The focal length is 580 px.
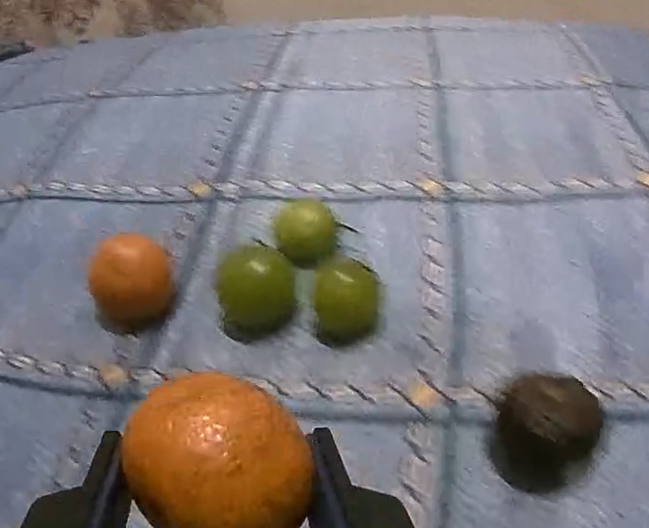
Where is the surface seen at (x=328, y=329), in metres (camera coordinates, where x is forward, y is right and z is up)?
(0.227, 0.002, -0.026)

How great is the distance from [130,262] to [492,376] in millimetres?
154

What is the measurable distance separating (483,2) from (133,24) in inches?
26.78

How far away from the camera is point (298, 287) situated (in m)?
0.257

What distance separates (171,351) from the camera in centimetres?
23.4

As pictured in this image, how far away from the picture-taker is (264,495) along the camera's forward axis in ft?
0.307

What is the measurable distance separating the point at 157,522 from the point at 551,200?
9.95 inches

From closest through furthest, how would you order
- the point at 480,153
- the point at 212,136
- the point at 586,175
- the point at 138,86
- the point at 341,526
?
the point at 341,526
the point at 586,175
the point at 480,153
the point at 212,136
the point at 138,86

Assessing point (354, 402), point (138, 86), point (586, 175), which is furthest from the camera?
point (138, 86)

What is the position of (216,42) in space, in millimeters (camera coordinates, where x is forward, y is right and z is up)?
(498, -92, 204)

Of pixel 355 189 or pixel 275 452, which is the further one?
pixel 355 189

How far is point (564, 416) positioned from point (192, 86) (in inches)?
14.00

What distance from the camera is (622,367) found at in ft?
0.678

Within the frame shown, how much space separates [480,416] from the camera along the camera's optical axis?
20.1 centimetres

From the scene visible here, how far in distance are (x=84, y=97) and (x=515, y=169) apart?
0.326 m

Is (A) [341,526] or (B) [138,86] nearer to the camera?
(A) [341,526]

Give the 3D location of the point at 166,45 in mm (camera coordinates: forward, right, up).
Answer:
(510, -144, 210)

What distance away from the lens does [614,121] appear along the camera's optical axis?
0.329 meters

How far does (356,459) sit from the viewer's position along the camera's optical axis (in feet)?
0.631

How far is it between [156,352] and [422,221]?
0.461 ft

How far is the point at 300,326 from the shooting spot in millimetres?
240

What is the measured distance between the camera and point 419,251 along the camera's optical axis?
0.876ft

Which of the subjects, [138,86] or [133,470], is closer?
[133,470]
